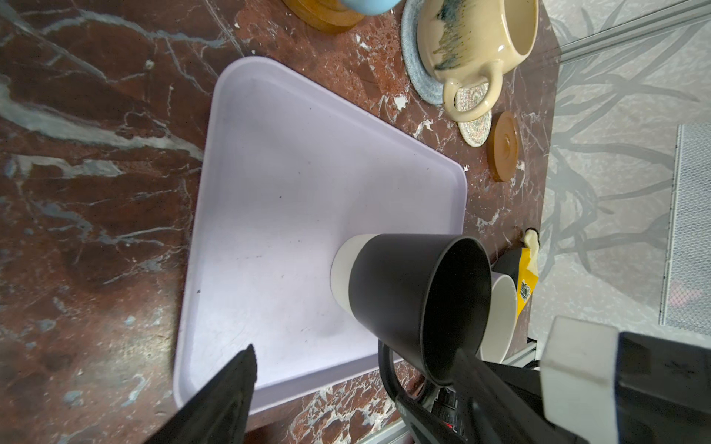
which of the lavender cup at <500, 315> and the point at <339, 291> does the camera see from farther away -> the lavender cup at <500, 315>
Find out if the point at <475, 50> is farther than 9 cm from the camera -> yes
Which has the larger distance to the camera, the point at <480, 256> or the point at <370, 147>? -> the point at <370, 147>
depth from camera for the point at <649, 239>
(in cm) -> 53.8 cm
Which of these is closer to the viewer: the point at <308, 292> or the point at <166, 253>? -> the point at <166, 253>
